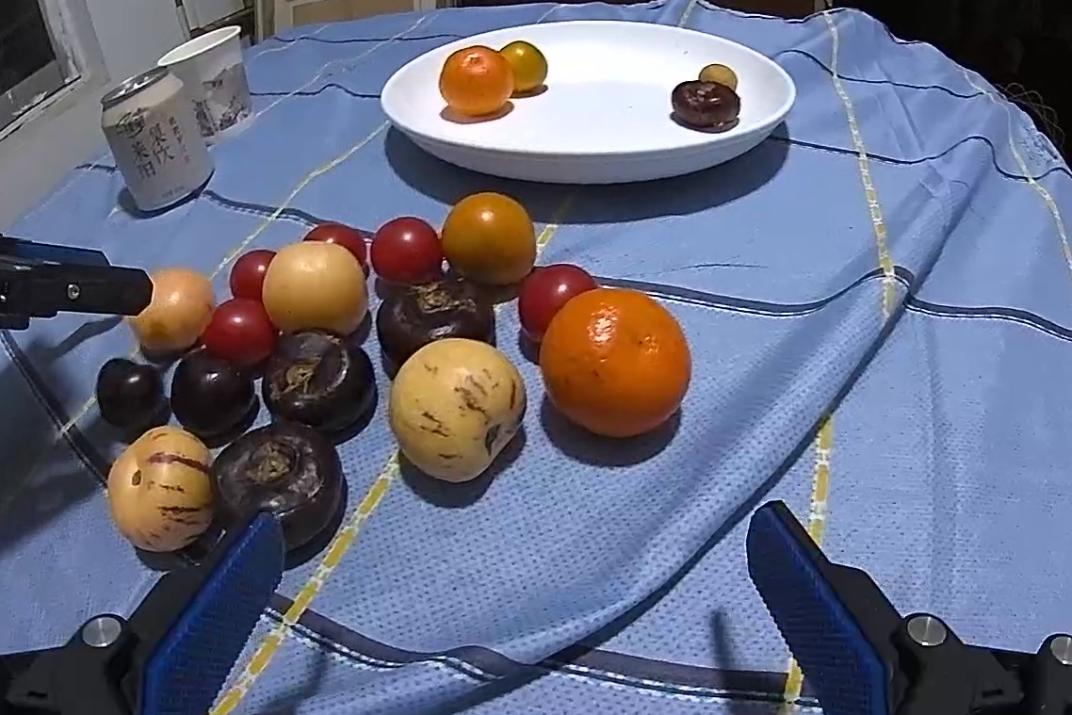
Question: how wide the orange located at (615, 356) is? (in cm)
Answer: 4.5 centimeters.

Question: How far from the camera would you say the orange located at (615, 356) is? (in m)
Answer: 0.161 meters.

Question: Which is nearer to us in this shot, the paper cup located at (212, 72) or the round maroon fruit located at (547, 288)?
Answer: The round maroon fruit.

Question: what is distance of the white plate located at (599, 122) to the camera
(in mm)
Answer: 335 millimeters.

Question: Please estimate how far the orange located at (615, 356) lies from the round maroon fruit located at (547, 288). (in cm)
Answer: 4.8 centimeters.

